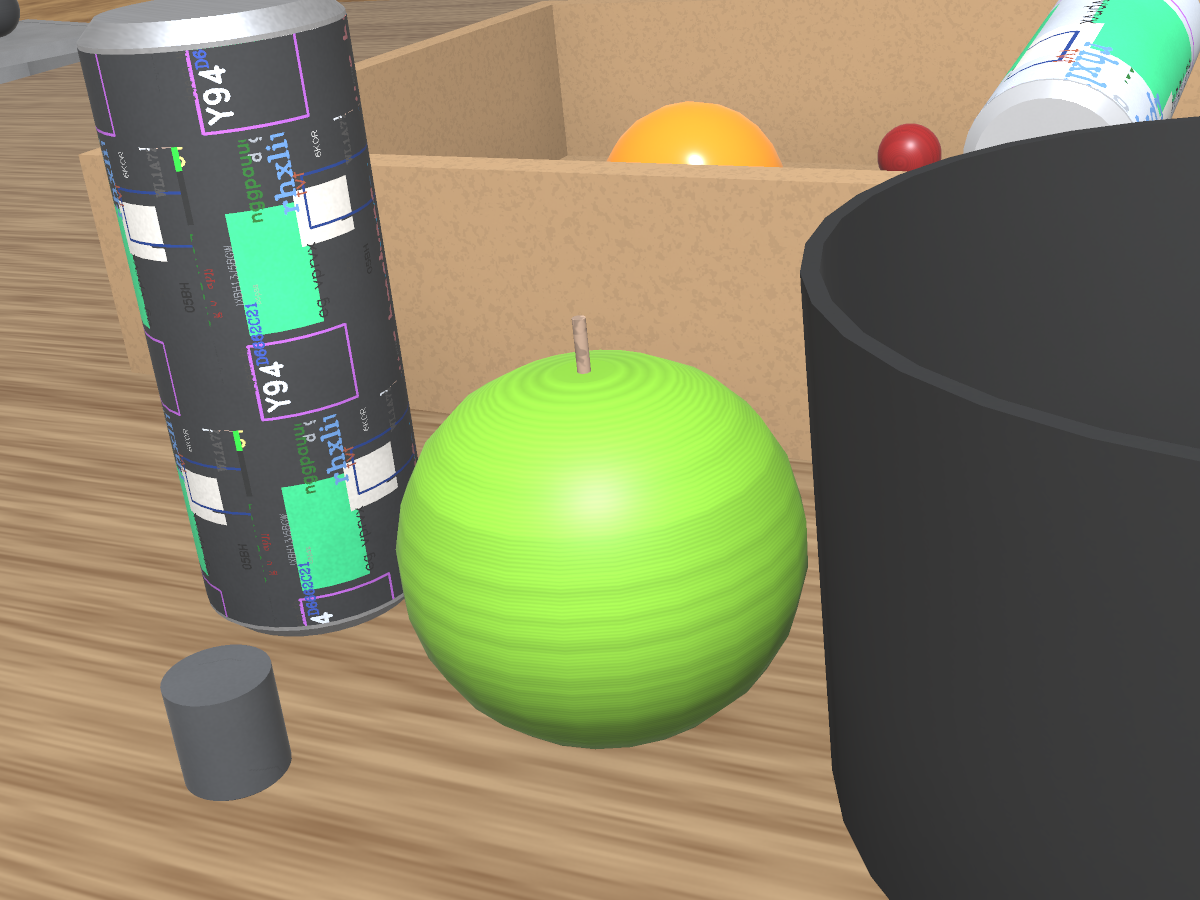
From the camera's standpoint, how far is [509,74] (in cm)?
65.6

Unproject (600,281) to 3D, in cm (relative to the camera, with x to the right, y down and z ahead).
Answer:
(0.0, -4.5, 38.8)

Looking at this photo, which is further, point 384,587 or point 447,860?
point 384,587

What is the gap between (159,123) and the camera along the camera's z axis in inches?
10.71

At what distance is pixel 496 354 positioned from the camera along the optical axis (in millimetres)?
415

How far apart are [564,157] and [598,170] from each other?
0.34 metres

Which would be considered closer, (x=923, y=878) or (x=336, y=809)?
(x=923, y=878)

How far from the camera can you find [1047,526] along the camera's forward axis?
17.1cm

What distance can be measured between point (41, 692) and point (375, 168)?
0.17m

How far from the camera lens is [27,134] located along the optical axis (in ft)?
3.00

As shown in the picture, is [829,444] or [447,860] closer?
[829,444]

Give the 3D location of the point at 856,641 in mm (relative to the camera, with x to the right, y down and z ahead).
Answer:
(39, 29, 219)

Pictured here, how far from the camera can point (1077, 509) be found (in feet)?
0.55

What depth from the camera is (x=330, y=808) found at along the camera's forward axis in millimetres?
266

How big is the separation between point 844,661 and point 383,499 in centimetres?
12.5

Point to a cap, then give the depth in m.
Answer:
(227, 722), 0.264 m

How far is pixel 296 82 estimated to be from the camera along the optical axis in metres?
0.28

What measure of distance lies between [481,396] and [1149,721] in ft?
0.44
